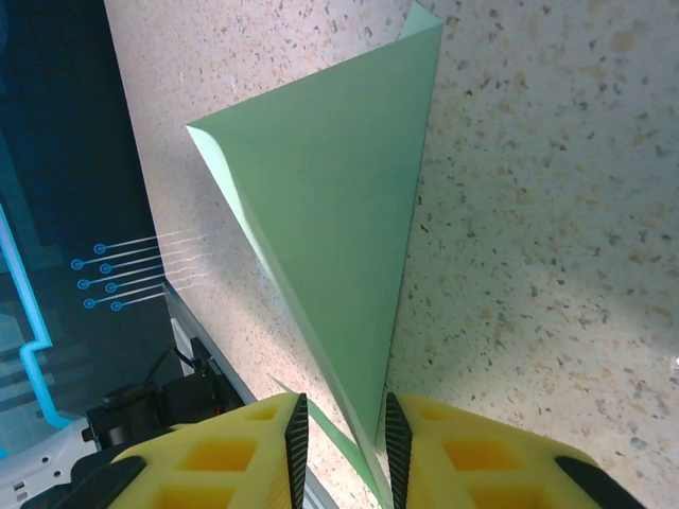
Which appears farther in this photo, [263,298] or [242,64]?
[263,298]

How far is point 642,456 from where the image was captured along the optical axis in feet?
0.340

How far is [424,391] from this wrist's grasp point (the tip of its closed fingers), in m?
0.090

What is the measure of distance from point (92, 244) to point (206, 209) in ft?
1.408

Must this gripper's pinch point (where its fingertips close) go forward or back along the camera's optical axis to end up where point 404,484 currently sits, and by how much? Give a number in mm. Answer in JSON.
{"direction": "back", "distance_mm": 22}

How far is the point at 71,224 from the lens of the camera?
67.8 cm

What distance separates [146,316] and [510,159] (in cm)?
79.6

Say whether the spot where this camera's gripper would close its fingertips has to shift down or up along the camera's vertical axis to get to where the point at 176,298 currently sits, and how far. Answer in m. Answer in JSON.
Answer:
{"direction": "down", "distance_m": 0.032}

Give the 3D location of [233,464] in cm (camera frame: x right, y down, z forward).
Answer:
(-1.8, 3.5, 7.0)

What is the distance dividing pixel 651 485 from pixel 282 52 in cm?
21.5

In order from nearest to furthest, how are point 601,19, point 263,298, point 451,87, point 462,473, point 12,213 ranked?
1. point 462,473
2. point 601,19
3. point 451,87
4. point 263,298
5. point 12,213

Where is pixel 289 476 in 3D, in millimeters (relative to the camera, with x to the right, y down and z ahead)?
(-9, 37, 70)

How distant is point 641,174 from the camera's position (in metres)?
0.089

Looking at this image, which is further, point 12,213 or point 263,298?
point 12,213

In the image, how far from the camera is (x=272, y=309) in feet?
1.001

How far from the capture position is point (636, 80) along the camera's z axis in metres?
0.085

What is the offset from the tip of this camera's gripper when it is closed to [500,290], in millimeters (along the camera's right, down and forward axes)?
(48, -25, 35)

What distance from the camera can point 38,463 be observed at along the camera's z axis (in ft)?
1.321

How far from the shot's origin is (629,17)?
8.4 centimetres

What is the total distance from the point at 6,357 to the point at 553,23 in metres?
0.859

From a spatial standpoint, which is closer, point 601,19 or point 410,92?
point 601,19

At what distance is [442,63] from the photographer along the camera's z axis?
125 millimetres

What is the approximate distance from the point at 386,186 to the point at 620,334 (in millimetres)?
75

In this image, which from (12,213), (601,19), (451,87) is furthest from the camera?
(12,213)

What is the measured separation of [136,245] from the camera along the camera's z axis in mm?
739

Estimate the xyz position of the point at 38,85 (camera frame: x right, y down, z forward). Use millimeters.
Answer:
(-451, -259, 613)

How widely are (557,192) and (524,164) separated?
12 mm
